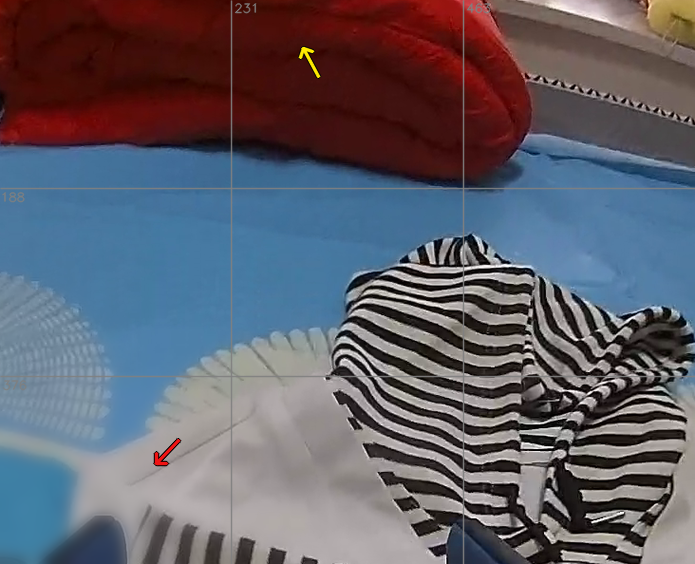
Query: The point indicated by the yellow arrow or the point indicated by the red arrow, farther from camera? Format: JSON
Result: {"result": "point indicated by the yellow arrow"}
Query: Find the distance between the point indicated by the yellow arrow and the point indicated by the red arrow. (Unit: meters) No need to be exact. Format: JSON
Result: {"result_m": 0.43}
